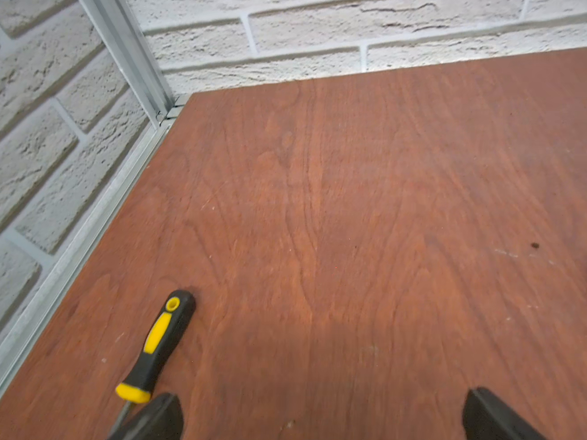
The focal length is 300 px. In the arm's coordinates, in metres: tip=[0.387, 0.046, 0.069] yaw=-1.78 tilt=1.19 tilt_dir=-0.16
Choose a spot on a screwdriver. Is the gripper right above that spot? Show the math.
Screwdriver: at (156, 348)
Where the gripper would land: (343, 430)
Offset right in the picture ≈ -0.106 m
Offset up in the picture ≈ 0.038 m
Picture right, in the arm's axes = (cos(yaw), sin(yaw)) = (cos(-1.78), sin(-1.78)) = (-0.208, -0.978)
Picture up, in the arm's axes = (-sin(yaw), cos(yaw)) = (0.978, -0.208)
Move = offset right * picture right + offset up * picture up = -0.106 * (-0.208, -0.978) + 0.038 * (0.978, -0.208) = (0.059, 0.096) m
New position = tip + move = (0.387, 0.046) + (0.059, 0.096) = (0.446, 0.142) m
Length of the move = sqrt(0.059^2 + 0.096^2) = 0.113 m
Lined up (within 0.02 m)? 0.113 >= 0.02, so no
